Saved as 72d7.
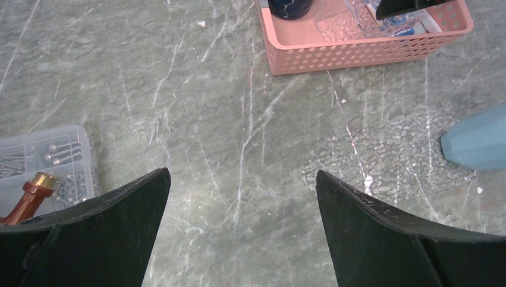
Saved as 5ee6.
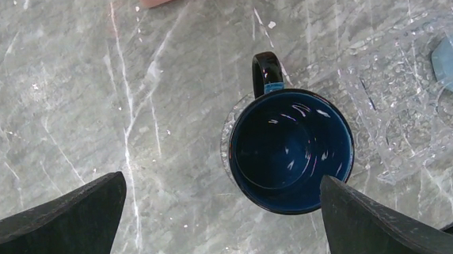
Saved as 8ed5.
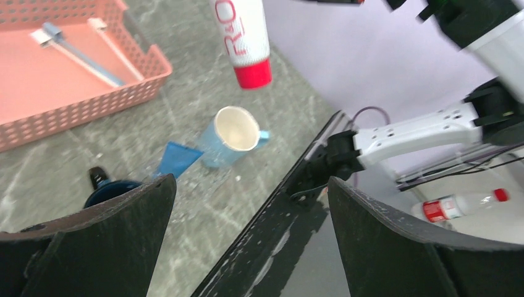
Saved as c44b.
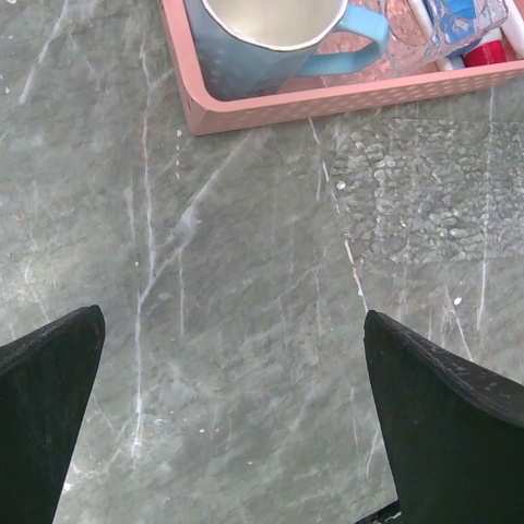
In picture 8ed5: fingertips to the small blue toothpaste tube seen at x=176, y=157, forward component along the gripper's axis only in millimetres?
128
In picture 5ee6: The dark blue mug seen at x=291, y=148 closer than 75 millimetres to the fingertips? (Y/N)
N
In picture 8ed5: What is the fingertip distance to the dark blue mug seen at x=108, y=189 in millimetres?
259
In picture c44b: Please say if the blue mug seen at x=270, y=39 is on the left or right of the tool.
right
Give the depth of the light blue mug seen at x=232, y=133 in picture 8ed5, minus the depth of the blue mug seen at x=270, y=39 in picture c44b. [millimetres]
252
